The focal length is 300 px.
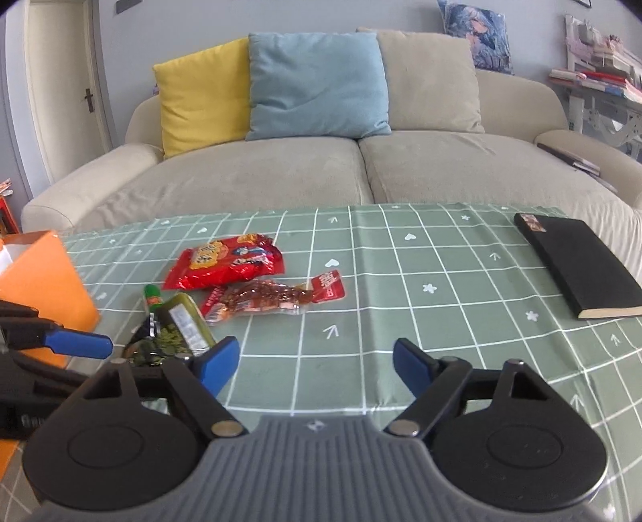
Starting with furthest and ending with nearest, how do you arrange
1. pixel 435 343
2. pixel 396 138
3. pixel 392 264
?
pixel 396 138 → pixel 392 264 → pixel 435 343

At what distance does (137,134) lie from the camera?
1029 millimetres

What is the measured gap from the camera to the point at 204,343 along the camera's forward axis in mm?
232

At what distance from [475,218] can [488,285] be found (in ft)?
0.503

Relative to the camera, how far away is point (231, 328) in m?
0.253

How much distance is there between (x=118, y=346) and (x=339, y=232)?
0.937ft

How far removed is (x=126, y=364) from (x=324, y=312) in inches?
7.69

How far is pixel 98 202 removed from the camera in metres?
0.689

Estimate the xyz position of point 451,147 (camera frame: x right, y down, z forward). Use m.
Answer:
(0.325, -0.299, 0.633)

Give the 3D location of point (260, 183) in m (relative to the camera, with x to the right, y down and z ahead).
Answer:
(-0.108, -0.165, 0.548)

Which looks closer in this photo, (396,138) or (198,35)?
(396,138)

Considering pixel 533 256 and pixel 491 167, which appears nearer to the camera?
pixel 533 256

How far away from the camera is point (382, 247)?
0.338 meters

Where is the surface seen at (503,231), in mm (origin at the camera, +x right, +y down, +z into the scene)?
(251, -52, 346)

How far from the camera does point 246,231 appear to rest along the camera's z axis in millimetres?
399

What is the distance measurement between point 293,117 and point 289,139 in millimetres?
80

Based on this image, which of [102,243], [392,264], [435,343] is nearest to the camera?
[435,343]

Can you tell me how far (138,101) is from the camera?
1.137 metres

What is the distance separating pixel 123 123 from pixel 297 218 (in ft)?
4.770

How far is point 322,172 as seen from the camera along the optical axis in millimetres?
567

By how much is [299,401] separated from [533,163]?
2.460 feet

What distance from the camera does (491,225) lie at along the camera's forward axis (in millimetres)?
362

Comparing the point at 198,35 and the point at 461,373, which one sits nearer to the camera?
the point at 461,373
